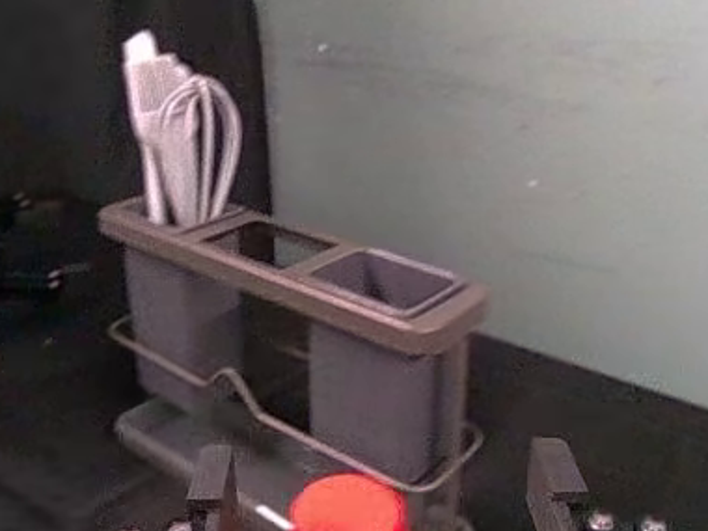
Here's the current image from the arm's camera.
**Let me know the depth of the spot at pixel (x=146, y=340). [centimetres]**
about 46cm

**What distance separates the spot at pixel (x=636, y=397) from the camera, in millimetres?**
about 549mm

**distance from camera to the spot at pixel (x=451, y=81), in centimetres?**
about 90cm

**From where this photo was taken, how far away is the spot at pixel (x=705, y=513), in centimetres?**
about 45cm

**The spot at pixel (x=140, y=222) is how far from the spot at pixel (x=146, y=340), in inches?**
about 3in

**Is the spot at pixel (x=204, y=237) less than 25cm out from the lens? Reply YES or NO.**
NO

